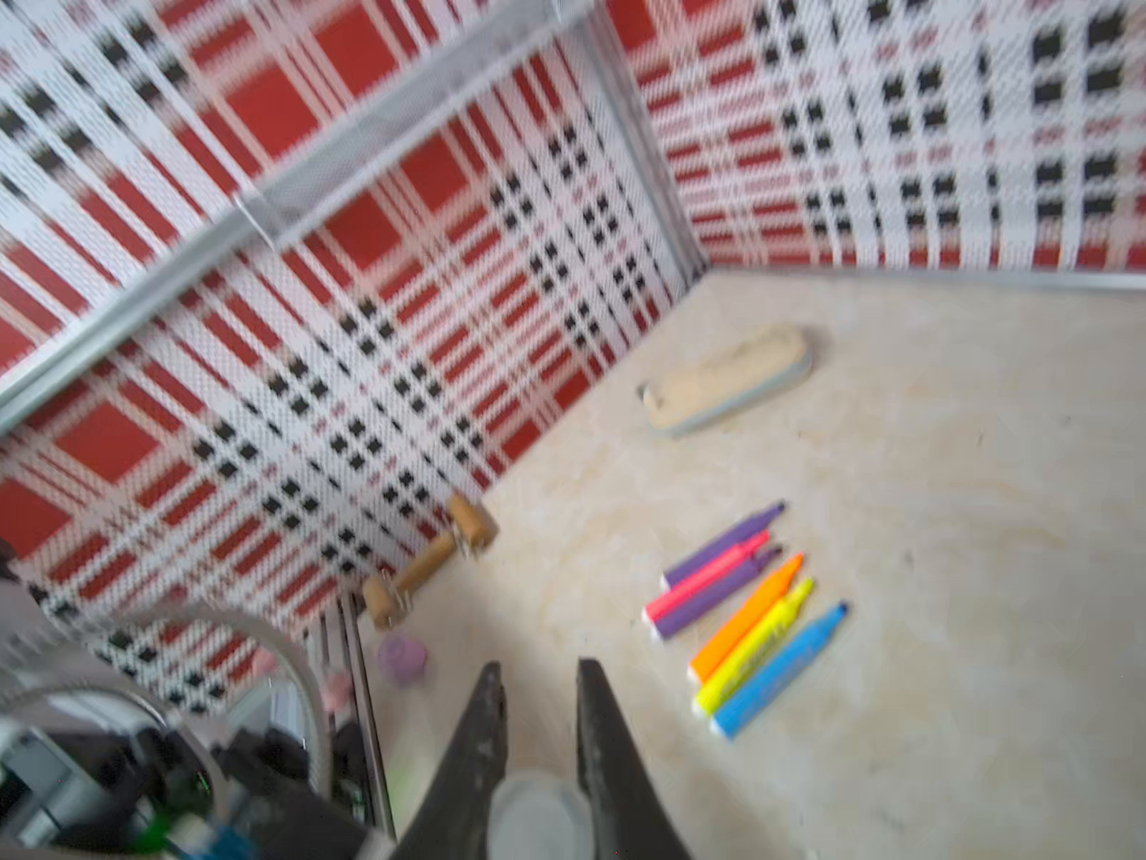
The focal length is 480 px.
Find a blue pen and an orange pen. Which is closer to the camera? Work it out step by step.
Blue pen: at (798, 652), depth ≈ 32.7 cm
Orange pen: at (774, 586), depth ≈ 36.5 cm
Compare the depths: 32.7 < 36.5
Answer: blue pen
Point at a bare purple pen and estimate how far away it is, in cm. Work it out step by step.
Position in the image: (755, 521)
Opposite edges: (662, 582), (785, 504)
Apparent size = √((785 - 662)² + (582 - 504)²) = 146 px
True size ≈ 12.1 cm
Depth = focal length × true size / apparent size = 480 × 12.1 / 146 = 39.8 cm
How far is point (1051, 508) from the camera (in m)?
0.31
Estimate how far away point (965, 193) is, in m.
0.48
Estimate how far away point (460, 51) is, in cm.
54.3
